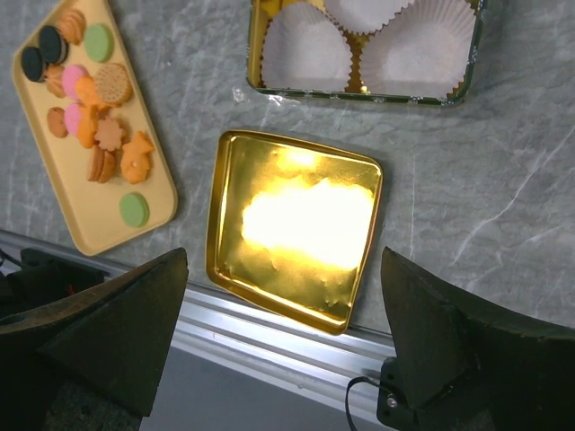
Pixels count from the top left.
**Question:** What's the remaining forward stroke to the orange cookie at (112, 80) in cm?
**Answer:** 30.3 cm

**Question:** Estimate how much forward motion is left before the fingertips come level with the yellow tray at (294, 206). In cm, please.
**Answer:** 15.0 cm

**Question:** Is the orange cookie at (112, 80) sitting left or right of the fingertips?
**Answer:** left

